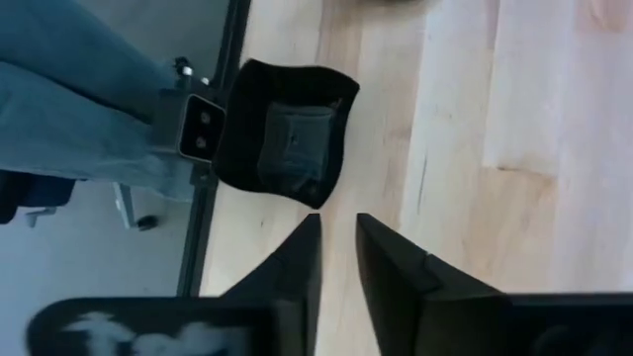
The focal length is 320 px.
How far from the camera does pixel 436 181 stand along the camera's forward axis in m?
0.214

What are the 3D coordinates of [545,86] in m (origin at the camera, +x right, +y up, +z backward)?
(0.147, 0.057, -0.203)

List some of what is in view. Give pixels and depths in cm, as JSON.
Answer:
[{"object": "square plate", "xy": [287, 138], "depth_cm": 24.3}]

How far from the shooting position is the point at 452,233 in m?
0.208

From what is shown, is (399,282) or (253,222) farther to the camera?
(253,222)

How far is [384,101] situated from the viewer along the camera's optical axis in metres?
0.229

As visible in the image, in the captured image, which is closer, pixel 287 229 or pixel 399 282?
pixel 399 282

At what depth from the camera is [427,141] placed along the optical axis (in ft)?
0.716

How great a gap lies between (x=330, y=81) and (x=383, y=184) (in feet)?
0.254

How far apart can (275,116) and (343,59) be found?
0.066 meters

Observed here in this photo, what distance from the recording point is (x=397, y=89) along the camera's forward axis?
227 mm

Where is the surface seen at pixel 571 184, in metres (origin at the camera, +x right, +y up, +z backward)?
(0.156, -0.005, -0.194)

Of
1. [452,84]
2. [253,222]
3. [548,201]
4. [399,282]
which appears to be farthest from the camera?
[253,222]

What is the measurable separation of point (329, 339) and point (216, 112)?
0.179 metres

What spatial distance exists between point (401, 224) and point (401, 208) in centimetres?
1.1

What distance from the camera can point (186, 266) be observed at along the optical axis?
0.256 metres

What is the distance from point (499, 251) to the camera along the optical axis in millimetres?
200

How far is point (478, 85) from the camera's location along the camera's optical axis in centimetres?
21.4
